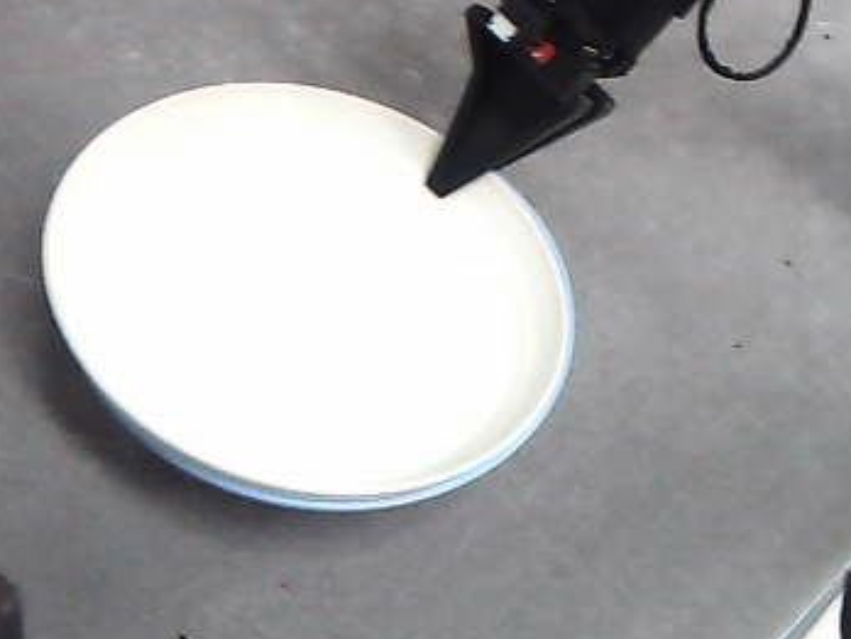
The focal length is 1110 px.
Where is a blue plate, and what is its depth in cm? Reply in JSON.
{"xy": [539, 407], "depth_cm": 46.5}
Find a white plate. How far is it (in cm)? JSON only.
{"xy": [294, 287], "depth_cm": 49.3}
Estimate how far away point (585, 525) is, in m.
0.479
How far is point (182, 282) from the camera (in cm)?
47.7
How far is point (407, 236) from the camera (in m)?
0.527
